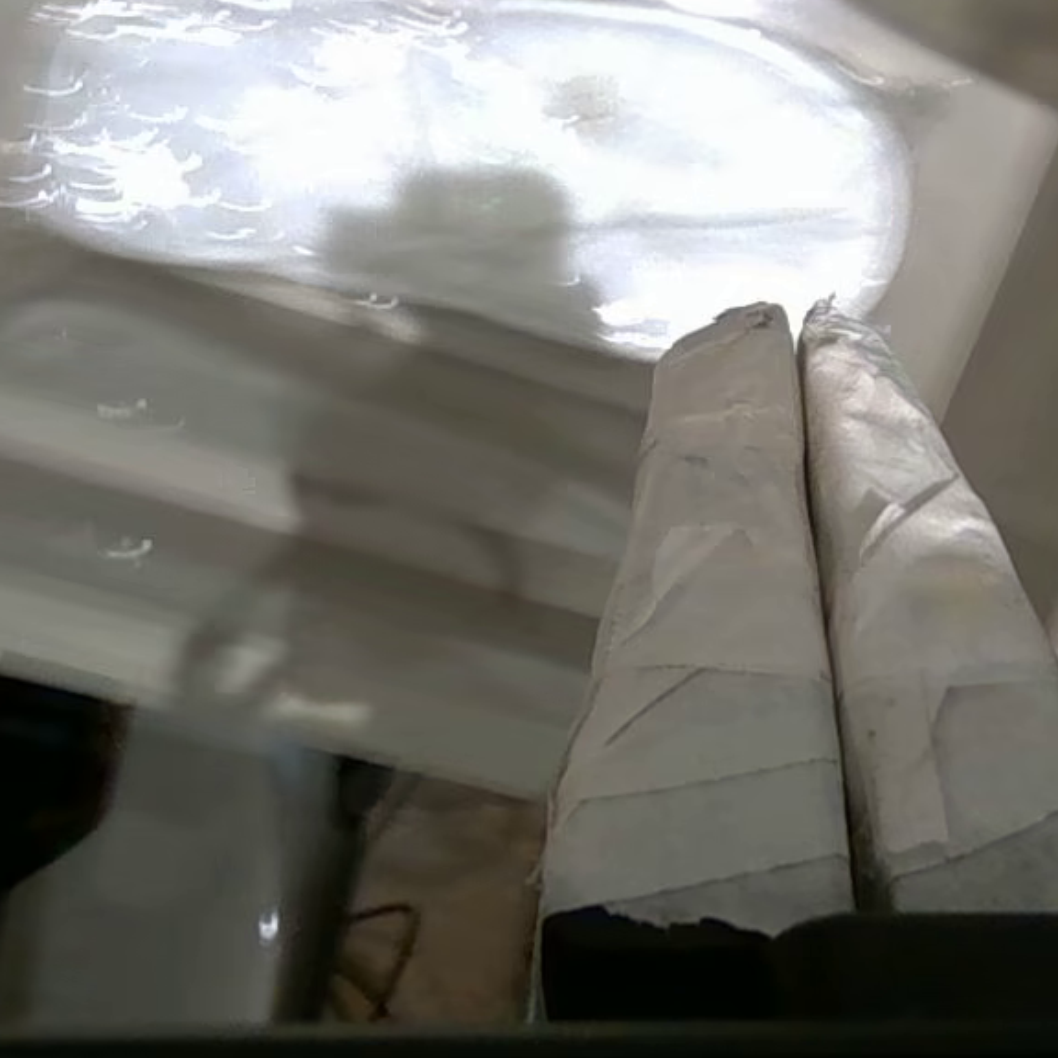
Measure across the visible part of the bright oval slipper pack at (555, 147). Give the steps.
True span: about 27.7 cm
Edges: (34, 21), (903, 232)
Span in pixels = sqrt((903 - 34)^2 + (232 - 21)^2) = 894 px
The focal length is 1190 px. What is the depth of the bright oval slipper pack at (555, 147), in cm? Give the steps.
Distance from the camera = focal length * true span / span in pixels = 1190 * 27.7 / 894 = 36.9 cm
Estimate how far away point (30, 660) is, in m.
0.224
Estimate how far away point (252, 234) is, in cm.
37.1
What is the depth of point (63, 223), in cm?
36.6
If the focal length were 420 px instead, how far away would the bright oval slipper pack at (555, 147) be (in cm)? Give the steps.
Distance from the camera = focal length * true span / span in pixels = 420 * 27.7 / 894 = 13.0 cm
